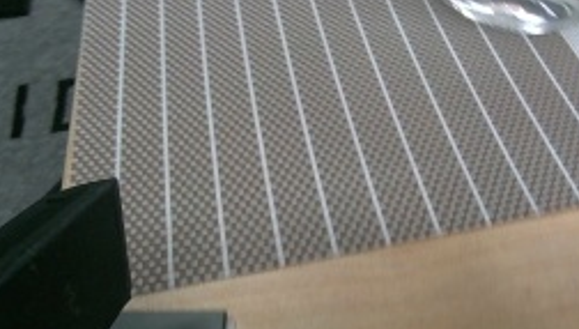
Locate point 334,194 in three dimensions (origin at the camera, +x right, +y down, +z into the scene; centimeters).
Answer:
(1.2, 0.8, 12.7)

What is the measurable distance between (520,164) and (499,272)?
0.108 ft

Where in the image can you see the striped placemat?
(320, 102)

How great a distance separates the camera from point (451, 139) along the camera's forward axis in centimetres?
13.5

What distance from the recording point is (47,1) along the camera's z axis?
1247mm

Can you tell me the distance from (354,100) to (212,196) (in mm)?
50

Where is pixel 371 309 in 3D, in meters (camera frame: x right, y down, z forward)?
(0.018, 0.032, 0.109)

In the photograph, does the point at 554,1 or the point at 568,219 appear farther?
the point at 554,1

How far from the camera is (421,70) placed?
0.15 m

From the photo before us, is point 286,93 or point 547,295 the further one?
point 286,93

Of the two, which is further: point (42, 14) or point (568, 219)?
point (42, 14)

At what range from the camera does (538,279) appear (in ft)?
0.36

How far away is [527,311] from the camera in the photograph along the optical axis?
106mm

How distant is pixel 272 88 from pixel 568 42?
0.10m

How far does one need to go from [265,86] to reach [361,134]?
0.03 metres

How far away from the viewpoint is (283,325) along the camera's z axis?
10.8 cm

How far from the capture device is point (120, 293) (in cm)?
9.0

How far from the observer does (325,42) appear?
162 mm
